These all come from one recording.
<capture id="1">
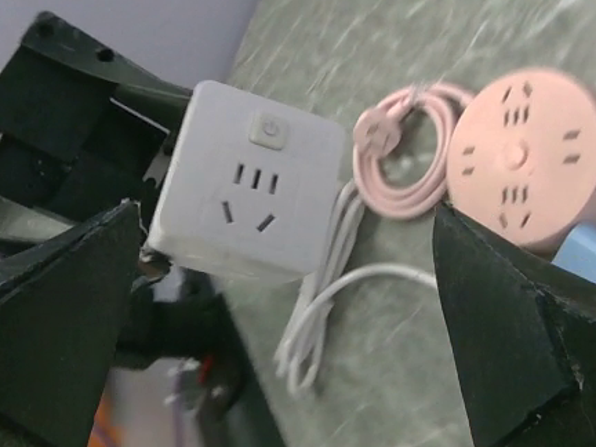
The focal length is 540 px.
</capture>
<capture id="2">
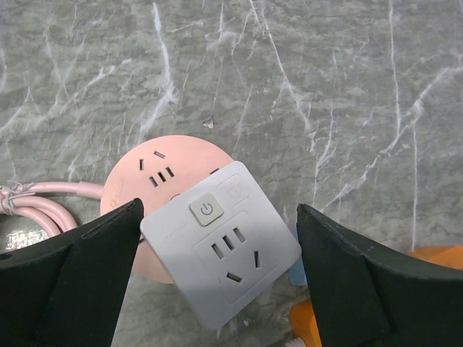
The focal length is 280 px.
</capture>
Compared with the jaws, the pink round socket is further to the left in the image.
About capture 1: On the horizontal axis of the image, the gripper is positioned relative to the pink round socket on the left.
